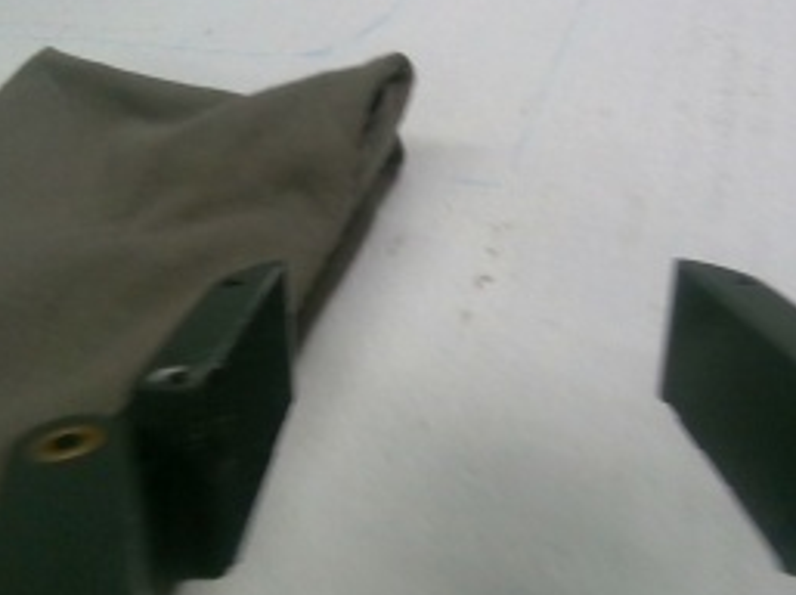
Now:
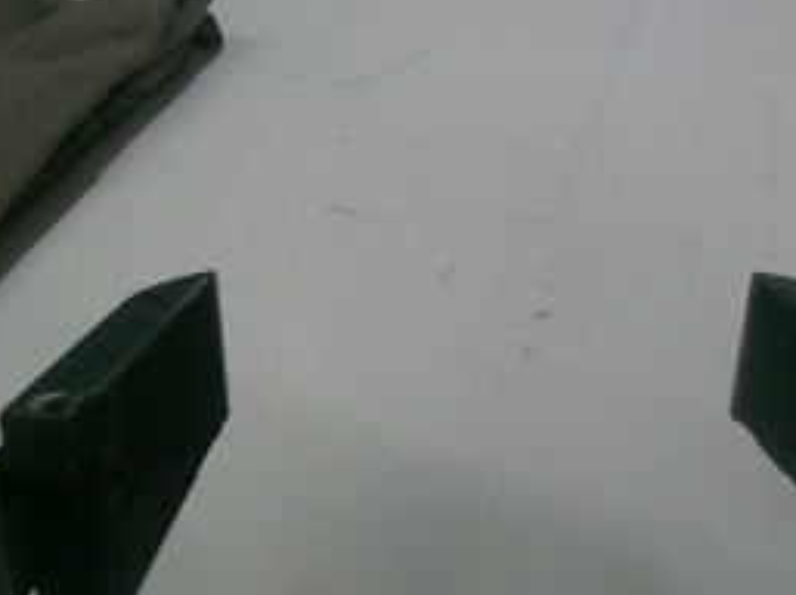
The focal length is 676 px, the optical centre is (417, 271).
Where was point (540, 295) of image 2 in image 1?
[483, 260]
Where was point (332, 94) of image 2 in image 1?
[294, 67]
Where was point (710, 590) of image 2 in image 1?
[624, 541]
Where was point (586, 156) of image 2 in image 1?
[539, 113]
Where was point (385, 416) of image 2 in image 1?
[329, 387]
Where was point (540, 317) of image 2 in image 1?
[481, 282]
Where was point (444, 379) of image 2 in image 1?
[386, 349]
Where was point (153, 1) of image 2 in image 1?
moved
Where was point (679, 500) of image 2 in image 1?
[602, 456]
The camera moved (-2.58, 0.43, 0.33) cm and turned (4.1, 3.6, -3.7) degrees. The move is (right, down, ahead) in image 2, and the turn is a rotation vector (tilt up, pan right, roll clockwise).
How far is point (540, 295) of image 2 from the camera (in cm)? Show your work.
In image 1: (483, 260)
Lens distortion: small
Without the rotation = (483, 260) rotated by (-4.1, -3.6, 3.7) degrees = (439, 311)
Parallax in x = 439 - 540 = -101 px
Pixels from centre = 439 - 417 = 22 px
Depth = (focal length * move right - pixels from centre * move ahead) / parallax = (676 * (-2.58) - 22 * 0.33) / (-101) = (-1744.08 - 7.26) / (-101) = -1751.34 / (-101) = 17.3 cm
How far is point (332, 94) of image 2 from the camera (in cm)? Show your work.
In image 1: (294, 67)
Lens distortion: small
Without the rotation = (294, 67) rotated by (-4.1, -3.6, 3.7) degrees = (264, 108)
Parallax in x = 264 - 332 = -68 px
Pixels from centre = 264 - 417 = -153 px
Depth = (focal length * move right - pixels from centre * move ahead) / parallax = (676 * (-2.58) - (-153) * 0.33) / (-68) = (-1744.08 - (-50.49)) / (-68) = -1693.59 / (-68) = 24.9 cm
